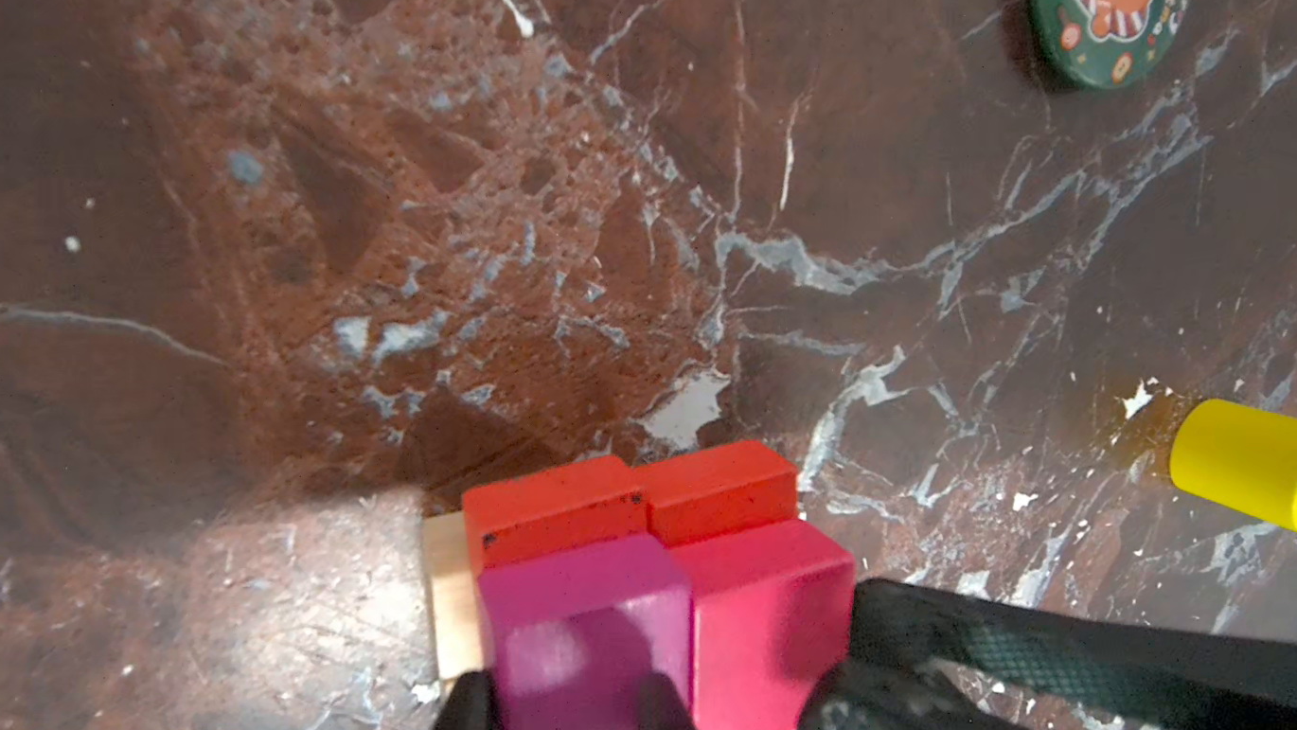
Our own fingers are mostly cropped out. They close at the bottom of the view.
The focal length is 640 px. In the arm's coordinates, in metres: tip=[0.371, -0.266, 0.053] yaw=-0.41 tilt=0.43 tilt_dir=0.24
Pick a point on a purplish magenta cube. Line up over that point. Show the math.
Purplish magenta cube: at (585, 620)
Spot straight below the gripper: (570, 719)
Error right in the image ≈ 0.002 m
Error up in the image ≈ 0.015 m
Image right, in the arm's axes = (cos(yaw), sin(yaw)) = (cos(-0.41), sin(-0.41)) = (0.917, -0.399)
Image up, in the arm's axes = (-sin(yaw), cos(yaw)) = (0.399, 0.917)
Move = error right · image right + error up · image up = 0.002 · (0.917, -0.399) + 0.015 · (0.399, 0.917) = (0.008, 0.013) m
Target = tip + move = (0.371, -0.266) + (0.008, 0.013) = (0.379, -0.253) m
Distance to move = √(0.008² + 0.013²) = 0.015 m
Lined up to begin with (within 0.02 m)? 0.015 < 0.02, so yes
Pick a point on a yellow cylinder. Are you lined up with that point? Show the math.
Yellow cylinder: at (1264, 462)
Spot straight below the gripper: (570, 719)
Error right in the image ≈ 0.223 m
Error up in the image ≈ 0.000 m
Image right, in the arm's axes = (cos(yaw), sin(yaw)) = (cos(-0.41), sin(-0.41)) = (0.917, -0.399)
Image up, in the arm's axes = (-sin(yaw), cos(yaw)) = (0.399, 0.917)
Move = error right · image right + error up · image up = 0.223 · (0.917, -0.399) + 0.000 · (0.399, 0.917) = (0.204, -0.089) m
Target = tip + move = (0.371, -0.266) + (0.204, -0.089) = (0.575, -0.355) m
Distance to move = √(0.204² + (-0.089)²) = 0.223 m
Lined up (within 0.02 m)? 0.223 ≥ 0.02, so no
